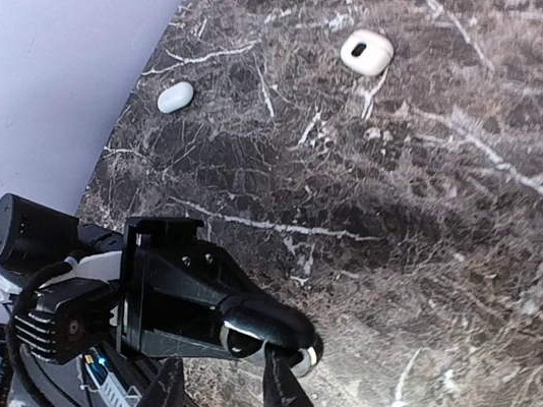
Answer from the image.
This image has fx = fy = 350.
how far is the hand from the small white case at 366,52 at the finger tips
Answer:
0.312m
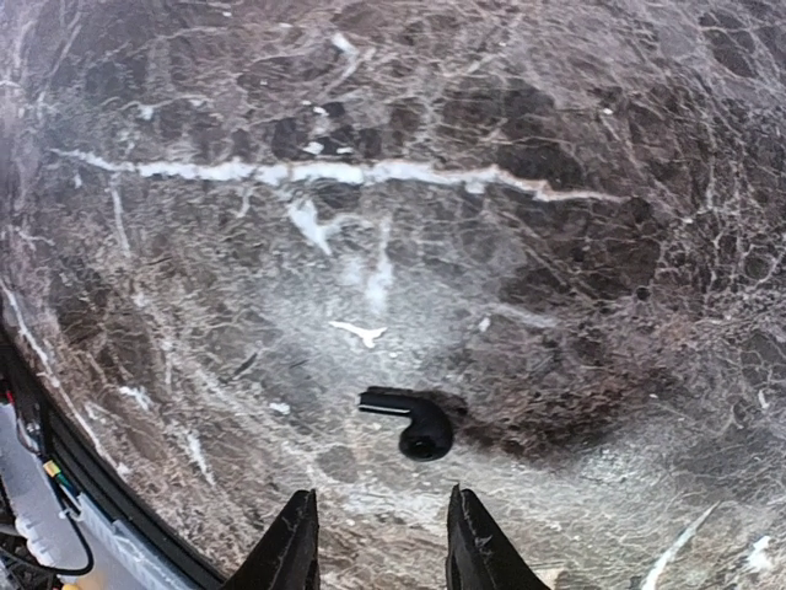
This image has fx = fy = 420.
how far is the hand from the black earbud at the finger tips
Answer:
0.026m
